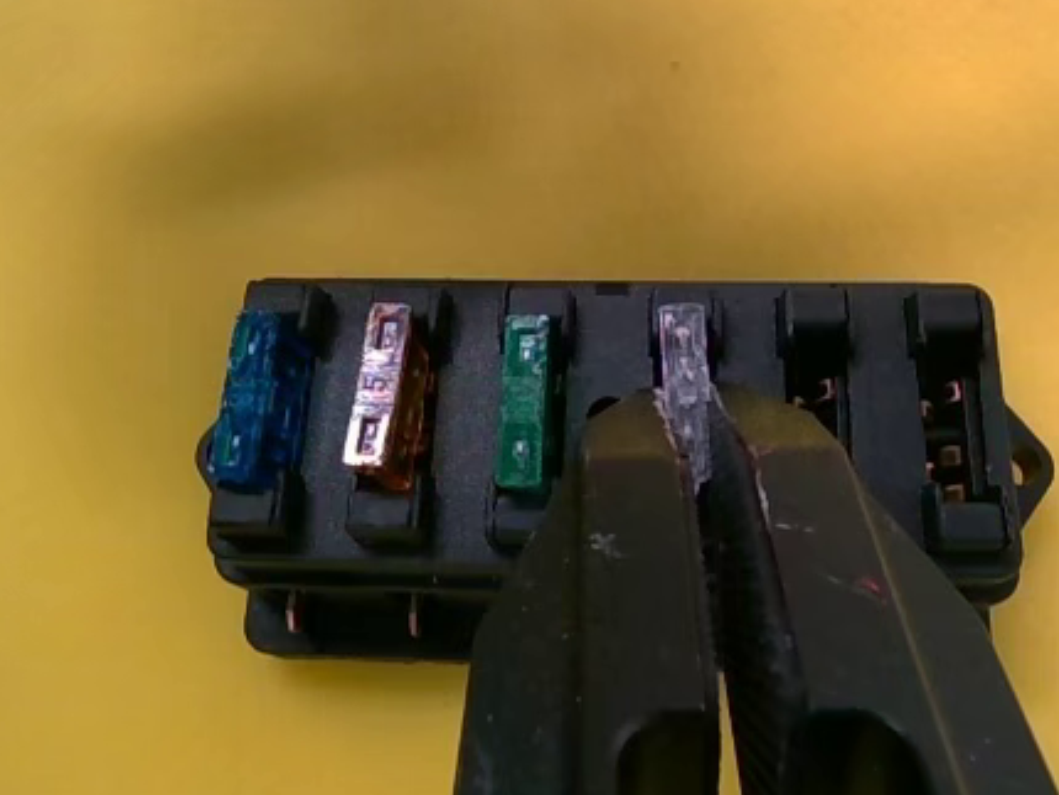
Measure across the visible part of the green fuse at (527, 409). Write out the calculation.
Physical size ≈ 2.2 cm
Edge pixels: (523, 491), (533, 317)
Apparent size = √((533 - 523)² + (491 - 317)²) = 174 px
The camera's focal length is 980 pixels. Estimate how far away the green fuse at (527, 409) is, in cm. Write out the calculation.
Depth = focal length · physical size / apparent size = 980 · 2.2 / 174 = 12.4 cm
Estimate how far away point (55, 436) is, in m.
0.14
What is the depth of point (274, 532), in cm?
11.4
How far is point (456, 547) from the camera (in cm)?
11.6
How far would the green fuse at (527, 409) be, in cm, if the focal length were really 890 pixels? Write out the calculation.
Depth = focal length · physical size / apparent size = 890 · 2.2 / 174 = 11.3 cm
